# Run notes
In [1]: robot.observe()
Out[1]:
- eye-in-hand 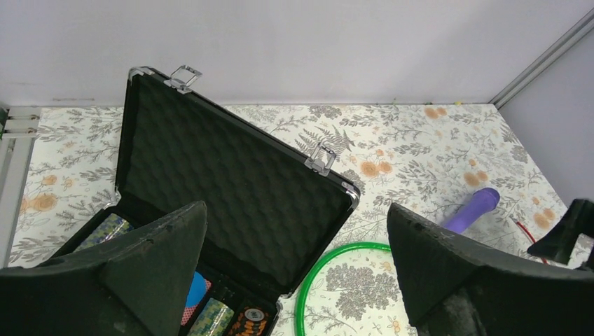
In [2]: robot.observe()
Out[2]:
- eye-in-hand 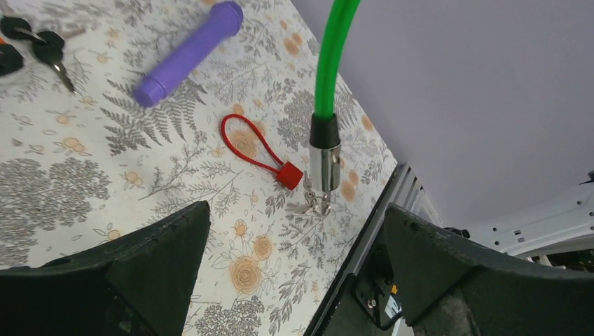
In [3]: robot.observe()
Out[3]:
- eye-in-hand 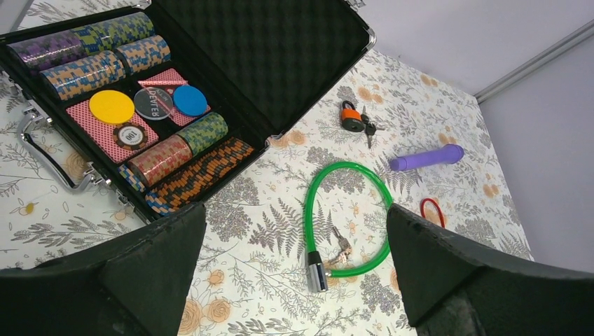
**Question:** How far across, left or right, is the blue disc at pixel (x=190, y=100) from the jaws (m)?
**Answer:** 0.157 to the left

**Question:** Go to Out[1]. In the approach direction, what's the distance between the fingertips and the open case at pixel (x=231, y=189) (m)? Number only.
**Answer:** 0.148

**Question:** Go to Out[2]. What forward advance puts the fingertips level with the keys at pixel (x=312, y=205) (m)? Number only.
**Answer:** 0.177

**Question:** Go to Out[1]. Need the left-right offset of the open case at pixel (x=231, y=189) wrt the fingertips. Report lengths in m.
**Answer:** 0.083 to the left

